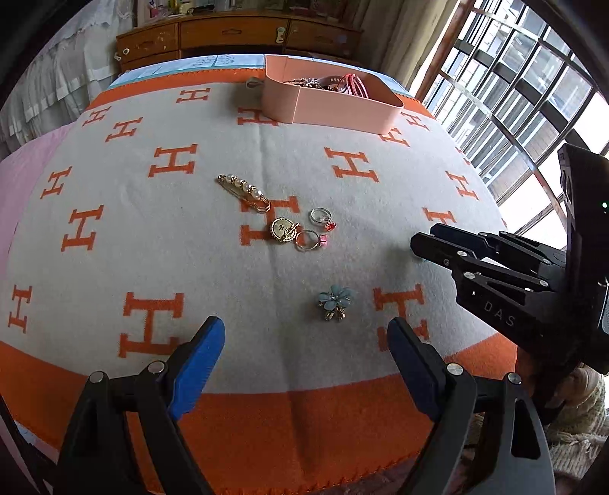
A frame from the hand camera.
Point [490, 157] or point [339, 404], farther from camera?
[A] point [490, 157] [B] point [339, 404]
[A]
Which of point [352, 306] and point [204, 406] is at the front, depth-wise?
[A] point [352, 306] [B] point [204, 406]
[B]
How far into the scene is point [126, 315], counting from the camera?
[A] 11.8 centimeters [B] 8.3 centimeters [C] 5.8 centimeters
[A]
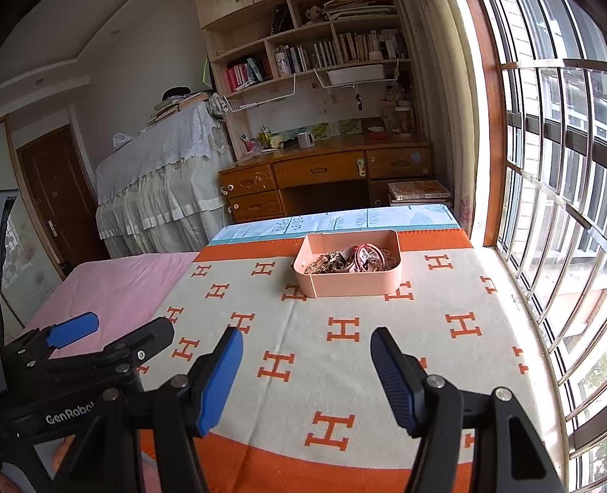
Point [312, 308] or point [445, 355], farther from camera?
[A] point [312, 308] [B] point [445, 355]
[A]
Which of point [477, 441] and point [402, 197] is at the front, depth-wise?
[A] point [402, 197] [B] point [477, 441]
[B]
How far into the scene is point [332, 200], counting from the camera?
[A] 158.3 centimeters [B] 250.0 centimeters
[A]
